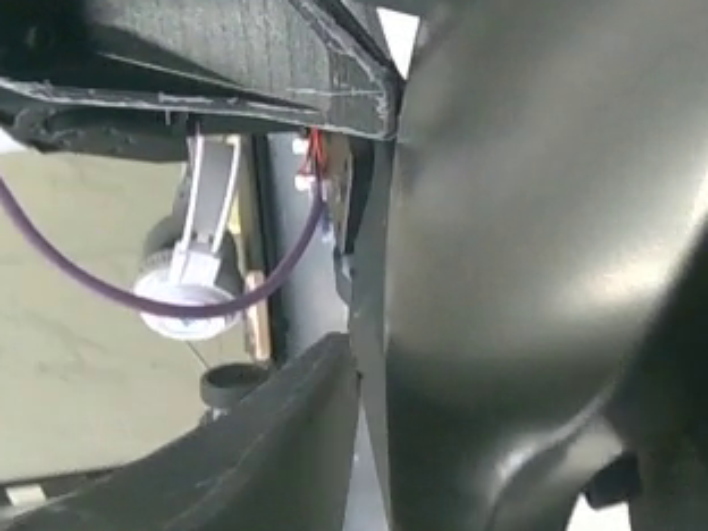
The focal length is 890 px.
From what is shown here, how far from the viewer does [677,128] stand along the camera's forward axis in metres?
0.077

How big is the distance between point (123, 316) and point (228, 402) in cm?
233.1

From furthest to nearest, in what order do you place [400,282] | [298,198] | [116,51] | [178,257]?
[178,257] > [298,198] > [116,51] > [400,282]

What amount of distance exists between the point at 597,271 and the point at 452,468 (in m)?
0.036

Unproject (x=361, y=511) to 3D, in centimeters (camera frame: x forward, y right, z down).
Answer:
(46.8, 0.5, 12.8)

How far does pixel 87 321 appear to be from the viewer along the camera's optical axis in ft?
9.894

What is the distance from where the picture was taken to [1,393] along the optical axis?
2897 mm

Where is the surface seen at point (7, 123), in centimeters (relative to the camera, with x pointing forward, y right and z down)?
(41.6, -15.0, -6.3)

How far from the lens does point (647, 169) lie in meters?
0.080

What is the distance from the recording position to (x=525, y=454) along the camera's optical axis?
0.315ft

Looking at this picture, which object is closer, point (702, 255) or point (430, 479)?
point (702, 255)

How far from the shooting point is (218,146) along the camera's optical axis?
834 mm

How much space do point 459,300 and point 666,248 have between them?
3.9 cm

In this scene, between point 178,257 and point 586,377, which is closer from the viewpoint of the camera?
point 586,377

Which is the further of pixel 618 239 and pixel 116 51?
pixel 116 51

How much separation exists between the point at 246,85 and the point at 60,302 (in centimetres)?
302.5

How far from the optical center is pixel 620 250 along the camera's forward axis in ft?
0.270

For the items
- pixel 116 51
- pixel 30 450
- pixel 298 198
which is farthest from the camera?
pixel 30 450

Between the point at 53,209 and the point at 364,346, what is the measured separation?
2908mm

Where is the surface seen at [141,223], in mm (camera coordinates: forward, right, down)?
(3143, -704, -143)

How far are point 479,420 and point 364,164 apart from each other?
0.905 ft

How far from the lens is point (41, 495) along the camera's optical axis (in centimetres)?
273.9

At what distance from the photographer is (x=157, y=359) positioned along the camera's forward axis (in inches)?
116.09
